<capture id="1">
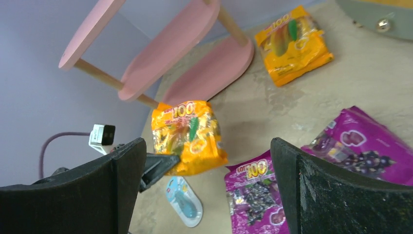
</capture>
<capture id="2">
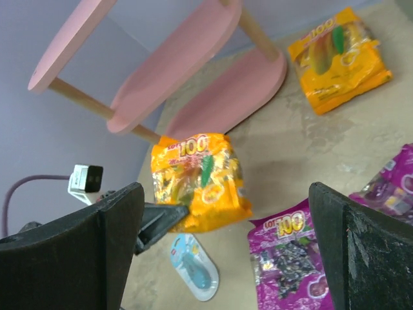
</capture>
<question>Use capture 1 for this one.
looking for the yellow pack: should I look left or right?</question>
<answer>Right</answer>
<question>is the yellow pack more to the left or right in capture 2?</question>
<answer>Right</answer>
